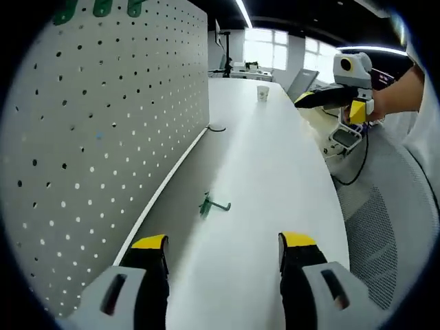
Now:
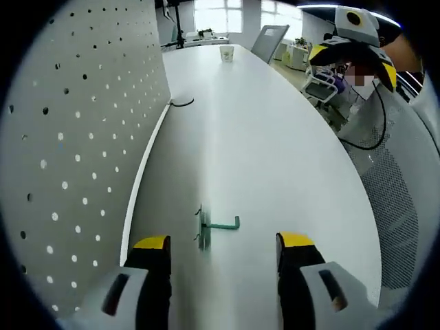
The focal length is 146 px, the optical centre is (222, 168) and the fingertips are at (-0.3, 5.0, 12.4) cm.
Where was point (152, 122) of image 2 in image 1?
[186, 139]
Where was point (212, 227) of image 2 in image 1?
[212, 203]
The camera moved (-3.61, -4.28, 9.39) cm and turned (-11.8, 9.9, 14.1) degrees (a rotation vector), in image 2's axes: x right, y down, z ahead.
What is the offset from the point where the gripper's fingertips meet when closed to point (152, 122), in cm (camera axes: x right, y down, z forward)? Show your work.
Match in image 1: (186, 139)
Lens distortion: too large to triangulate
Estimated depth ≈ 22.2 cm
Right of the camera ≈ -12.1 cm
Down from the camera ≈ -7.8 cm
Offset = (right, down, depth) - fingertips = (-12.1, -7.8, 22.2) - (-0.3, 5.0, 12.4) = (-11.8, -12.8, 9.8) cm
Between the fingers? no
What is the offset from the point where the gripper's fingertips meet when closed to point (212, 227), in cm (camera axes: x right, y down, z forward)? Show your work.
Match in image 1: (212, 203)
Lens distortion: small
Without the rotation = (212, 203) rotated by (11.8, -9.9, -14.1) degrees = (192, 177)
Parallax in y = 177 - 227 = -50 px
Pixels from centre = 177 - 168 = 9 px
Depth = (focal length * move down - pixels from centre * move ahead) / parallax = (146 * (-4.28) - 9 * 9.39) / (-50) = (-624.88 - 84.51) / (-50) = -709.39 / (-50) = 14.2 cm
Right of the camera ≈ -1.0 cm
Down from the camera ≈ 6.1 cm
Offset = (right, down, depth) - fingertips = (-1.0, 6.1, 14.2) - (-0.3, 5.0, 12.4) = (-0.7, 1.1, 1.8) cm
Between the fingers? no
